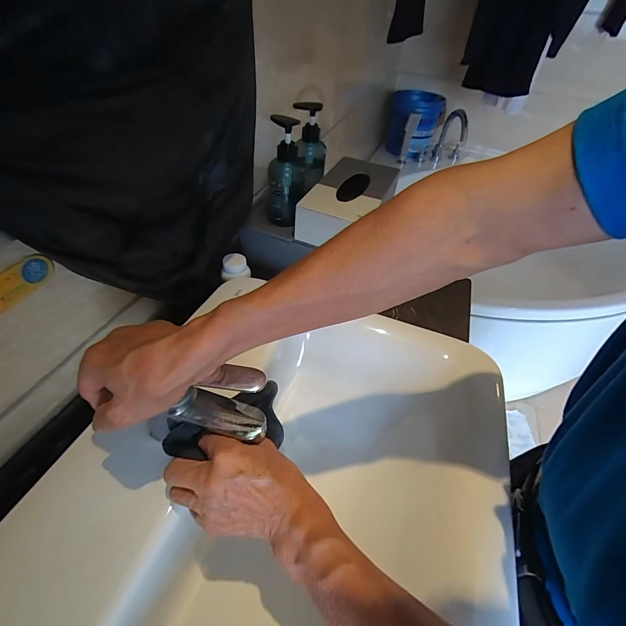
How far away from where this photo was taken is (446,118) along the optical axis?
1.637 meters

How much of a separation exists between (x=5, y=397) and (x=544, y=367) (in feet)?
4.559

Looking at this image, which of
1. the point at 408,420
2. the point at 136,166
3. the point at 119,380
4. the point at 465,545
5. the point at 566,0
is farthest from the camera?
the point at 566,0

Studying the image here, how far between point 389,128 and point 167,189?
5.712 ft

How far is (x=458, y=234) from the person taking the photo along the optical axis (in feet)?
0.700

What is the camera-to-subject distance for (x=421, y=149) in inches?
67.02

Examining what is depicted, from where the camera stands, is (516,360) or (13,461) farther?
(516,360)

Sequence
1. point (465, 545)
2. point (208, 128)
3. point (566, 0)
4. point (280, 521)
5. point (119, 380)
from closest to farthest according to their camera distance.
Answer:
point (119, 380), point (280, 521), point (465, 545), point (208, 128), point (566, 0)

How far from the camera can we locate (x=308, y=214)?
53.6 centimetres

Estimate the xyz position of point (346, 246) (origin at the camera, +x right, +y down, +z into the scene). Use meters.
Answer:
(0.024, -0.046, 0.229)

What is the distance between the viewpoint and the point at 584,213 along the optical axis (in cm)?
18.2

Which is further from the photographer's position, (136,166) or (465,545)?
(465,545)

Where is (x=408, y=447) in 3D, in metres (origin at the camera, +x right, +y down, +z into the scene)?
(0.131, 0.184, 0.453)

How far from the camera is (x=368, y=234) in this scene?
8.77 inches

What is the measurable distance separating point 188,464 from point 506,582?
30.0 cm

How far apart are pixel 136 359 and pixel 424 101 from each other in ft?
6.138

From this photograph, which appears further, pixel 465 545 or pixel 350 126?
pixel 350 126

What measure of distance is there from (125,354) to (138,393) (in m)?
0.030

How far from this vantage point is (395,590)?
23.2 cm

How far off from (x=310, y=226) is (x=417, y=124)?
1390 mm

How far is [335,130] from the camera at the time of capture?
162.8cm

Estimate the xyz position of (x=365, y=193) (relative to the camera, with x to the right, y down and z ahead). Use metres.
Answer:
(0.091, -0.208, 0.574)

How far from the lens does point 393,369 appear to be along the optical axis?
20.07 inches
